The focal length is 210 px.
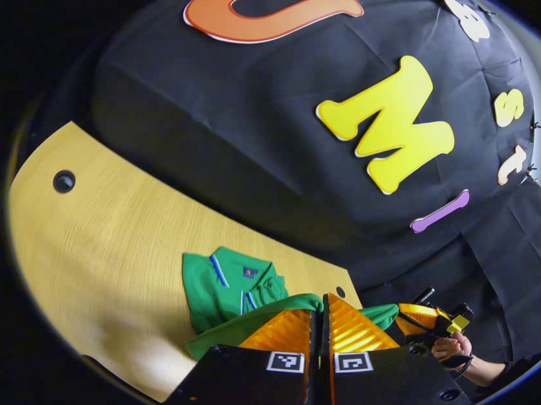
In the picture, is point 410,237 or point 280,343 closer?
point 280,343

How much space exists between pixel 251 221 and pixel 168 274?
0.29m

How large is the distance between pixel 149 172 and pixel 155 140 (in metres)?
0.09

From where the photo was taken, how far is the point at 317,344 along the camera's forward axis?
0.07m

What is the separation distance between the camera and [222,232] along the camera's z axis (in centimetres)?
47.1

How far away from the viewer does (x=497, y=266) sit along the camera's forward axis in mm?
514

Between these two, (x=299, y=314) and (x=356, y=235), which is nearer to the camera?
(x=299, y=314)

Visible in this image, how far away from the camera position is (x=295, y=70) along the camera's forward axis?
274 millimetres

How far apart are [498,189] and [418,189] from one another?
1.965 ft

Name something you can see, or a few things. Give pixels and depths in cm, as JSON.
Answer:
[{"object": "black booth wall", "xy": [273, 170], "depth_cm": 42.7}, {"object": "green shirt", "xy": [221, 290], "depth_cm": 34.5}]

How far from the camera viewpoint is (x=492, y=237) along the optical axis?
1.870 ft

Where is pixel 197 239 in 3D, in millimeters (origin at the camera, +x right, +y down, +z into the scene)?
(-153, 81, 406)

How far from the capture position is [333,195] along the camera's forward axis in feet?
1.60

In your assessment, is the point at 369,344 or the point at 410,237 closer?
the point at 369,344

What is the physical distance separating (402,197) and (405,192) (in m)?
0.02

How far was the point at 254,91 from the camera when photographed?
30.4 cm

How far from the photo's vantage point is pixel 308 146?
389mm

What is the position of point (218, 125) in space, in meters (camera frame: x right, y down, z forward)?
(-0.101, -0.156, 0.347)
